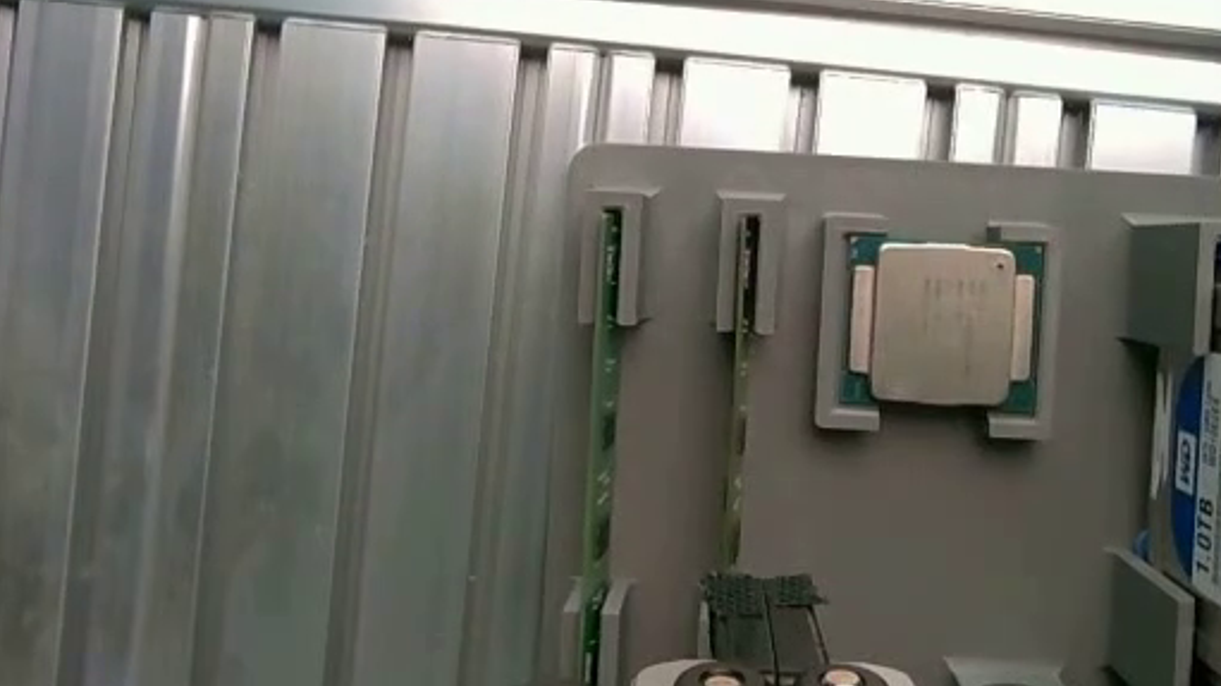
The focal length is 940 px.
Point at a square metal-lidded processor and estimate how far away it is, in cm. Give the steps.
Position in the image: (942, 333)
Opposite edges: (939, 402), (947, 244)
Size in pixels = √((947 - 939)² + (402 - 244)²) = 158 px
Actual size ≈ 4.2 cm
Distance = focal length × actual size / size in pixels = 940 × 4.2 / 158 = 25.0 cm
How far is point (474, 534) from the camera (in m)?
0.27
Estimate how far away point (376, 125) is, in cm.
27.6
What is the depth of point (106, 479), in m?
0.28
